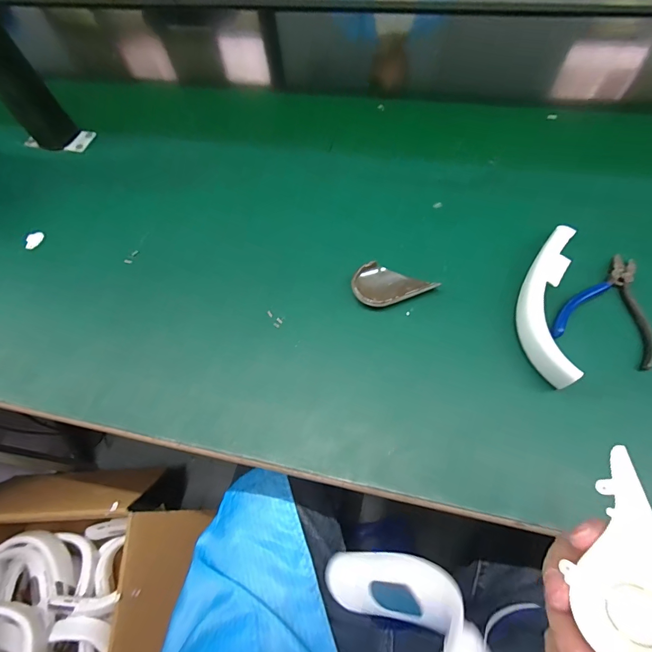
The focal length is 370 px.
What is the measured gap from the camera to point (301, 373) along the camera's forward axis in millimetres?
349

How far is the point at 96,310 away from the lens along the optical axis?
396mm

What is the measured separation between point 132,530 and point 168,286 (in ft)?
1.881

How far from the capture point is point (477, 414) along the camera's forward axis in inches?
12.75

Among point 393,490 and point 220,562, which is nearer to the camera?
point 393,490

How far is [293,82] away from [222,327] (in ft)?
6.487

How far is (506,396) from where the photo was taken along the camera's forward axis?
12.91 inches

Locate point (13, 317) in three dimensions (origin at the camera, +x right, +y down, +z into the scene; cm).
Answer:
(-34.1, -0.9, 40.0)

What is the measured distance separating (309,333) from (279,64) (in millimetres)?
1247

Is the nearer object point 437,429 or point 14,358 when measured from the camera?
point 437,429

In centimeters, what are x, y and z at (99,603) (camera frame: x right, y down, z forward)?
(-49.1, 60.2, 79.7)

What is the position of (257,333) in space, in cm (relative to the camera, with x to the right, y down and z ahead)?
(-6.9, 0.8, 37.1)

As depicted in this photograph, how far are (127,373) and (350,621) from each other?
1.194 feet

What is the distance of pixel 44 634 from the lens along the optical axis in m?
0.762

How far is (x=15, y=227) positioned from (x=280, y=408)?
0.411m

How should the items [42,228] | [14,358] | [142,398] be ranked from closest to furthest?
1. [142,398]
2. [14,358]
3. [42,228]

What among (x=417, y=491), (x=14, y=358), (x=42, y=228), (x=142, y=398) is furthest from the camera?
(x=42, y=228)

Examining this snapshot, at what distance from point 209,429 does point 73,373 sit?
15.2cm

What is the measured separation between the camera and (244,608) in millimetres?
367

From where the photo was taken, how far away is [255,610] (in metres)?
0.364

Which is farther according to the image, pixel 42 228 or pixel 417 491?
pixel 42 228

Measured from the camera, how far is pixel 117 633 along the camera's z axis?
2.098 ft

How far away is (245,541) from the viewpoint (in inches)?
16.21
